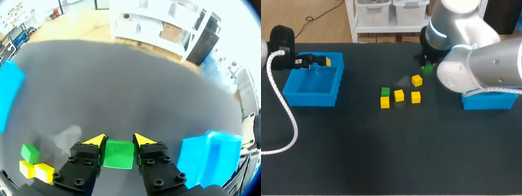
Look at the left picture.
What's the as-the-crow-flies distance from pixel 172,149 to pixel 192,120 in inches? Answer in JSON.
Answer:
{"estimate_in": 2.9}
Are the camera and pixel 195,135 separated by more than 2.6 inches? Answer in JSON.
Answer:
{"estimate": true}
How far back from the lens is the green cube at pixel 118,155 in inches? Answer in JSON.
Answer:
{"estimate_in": 3.8}
